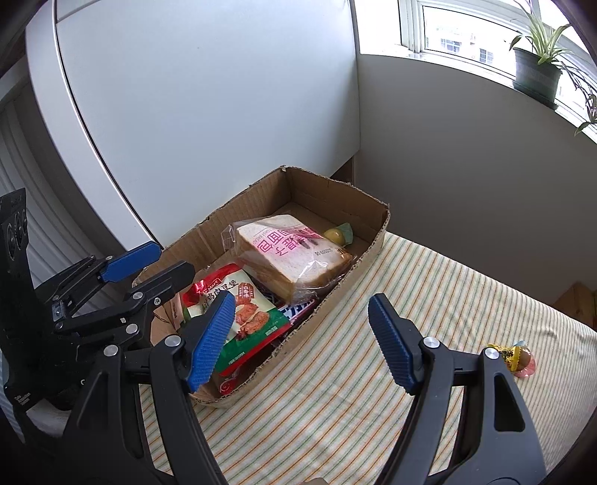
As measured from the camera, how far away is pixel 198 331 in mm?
79

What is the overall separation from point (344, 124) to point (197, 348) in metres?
0.61

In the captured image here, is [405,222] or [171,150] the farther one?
[405,222]

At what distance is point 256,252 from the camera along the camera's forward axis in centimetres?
20.8

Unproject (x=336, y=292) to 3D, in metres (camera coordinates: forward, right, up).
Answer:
(0.182, 0.030, -0.046)

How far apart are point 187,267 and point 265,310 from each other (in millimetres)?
76

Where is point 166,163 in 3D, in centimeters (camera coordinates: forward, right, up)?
(24.9, -17.1, 9.4)

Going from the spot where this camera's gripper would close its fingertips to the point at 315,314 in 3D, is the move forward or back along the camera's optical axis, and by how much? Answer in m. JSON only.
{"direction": "forward", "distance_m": 0.036}

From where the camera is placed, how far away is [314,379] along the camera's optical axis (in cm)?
18.0

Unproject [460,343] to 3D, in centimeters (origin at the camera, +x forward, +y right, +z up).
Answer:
(17.1, 16.3, -10.9)

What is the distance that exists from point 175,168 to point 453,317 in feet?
1.24

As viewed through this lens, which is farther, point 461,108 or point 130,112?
point 461,108

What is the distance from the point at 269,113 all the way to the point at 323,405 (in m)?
0.41

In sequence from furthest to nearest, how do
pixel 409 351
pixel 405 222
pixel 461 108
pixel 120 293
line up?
1. pixel 405 222
2. pixel 461 108
3. pixel 120 293
4. pixel 409 351

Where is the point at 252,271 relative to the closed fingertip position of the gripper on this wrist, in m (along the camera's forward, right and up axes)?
(0.083, -0.046, 0.003)

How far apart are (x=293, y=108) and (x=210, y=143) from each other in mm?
188

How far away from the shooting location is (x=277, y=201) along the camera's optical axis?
1.066 ft

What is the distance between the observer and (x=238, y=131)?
1.060 ft

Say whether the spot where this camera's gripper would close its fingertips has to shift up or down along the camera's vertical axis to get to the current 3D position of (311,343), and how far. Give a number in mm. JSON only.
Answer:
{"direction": "down", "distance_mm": 68}

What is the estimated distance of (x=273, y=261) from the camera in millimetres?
199

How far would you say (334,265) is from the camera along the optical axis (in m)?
0.20

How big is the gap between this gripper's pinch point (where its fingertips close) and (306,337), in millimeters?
102

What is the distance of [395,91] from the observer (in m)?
0.48

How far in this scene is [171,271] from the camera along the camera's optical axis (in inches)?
5.27

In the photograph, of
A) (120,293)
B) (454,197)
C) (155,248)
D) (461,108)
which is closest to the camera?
(155,248)

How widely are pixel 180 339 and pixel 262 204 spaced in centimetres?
25.0

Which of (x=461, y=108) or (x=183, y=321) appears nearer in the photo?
(x=183, y=321)
